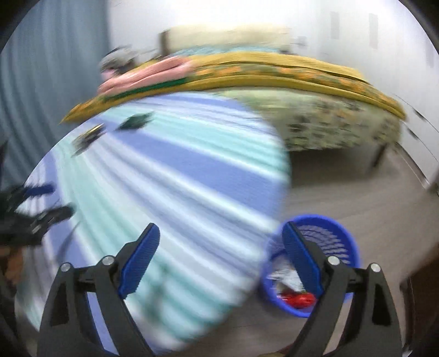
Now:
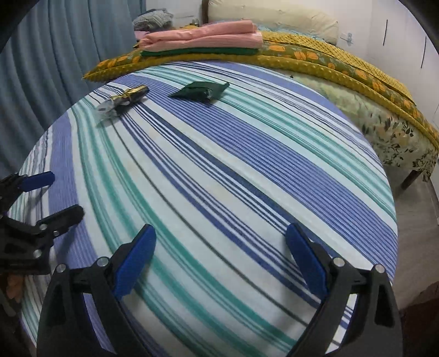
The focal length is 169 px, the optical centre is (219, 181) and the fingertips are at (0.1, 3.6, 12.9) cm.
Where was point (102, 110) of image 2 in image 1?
[73, 145]
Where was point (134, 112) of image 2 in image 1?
[95, 144]
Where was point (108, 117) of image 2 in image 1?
[78, 150]
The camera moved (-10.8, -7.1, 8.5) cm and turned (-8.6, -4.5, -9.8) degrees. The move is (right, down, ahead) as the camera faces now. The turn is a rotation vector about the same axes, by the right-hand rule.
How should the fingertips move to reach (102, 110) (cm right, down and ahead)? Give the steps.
Same point in image 1: (73, 145)
Lens distortion: too large to triangulate
Depth ≈ 18.5 cm
Right of the camera ≈ -17.0 cm
Down from the camera ≈ -10.3 cm
From the fingertips = (right, down, depth) - fingertips = (-17.0, -10.3, 18.5) - (0.1, 3.6, 12.9) = (-17.1, -13.9, 5.6) cm
Between the fingers? no
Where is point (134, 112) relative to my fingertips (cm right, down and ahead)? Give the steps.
Same point in image 1: (95, 144)
Lens distortion: too large to triangulate
Depth ≈ 21.7 cm
Right of the camera ≈ -12.8 cm
Down from the camera ≈ -10.5 cm
From the fingertips = (right, down, depth) - fingertips = (-12.8, -10.5, 21.7) - (0.1, 3.6, 12.9) = (-12.9, -14.1, 8.8) cm
Between the fingers? no
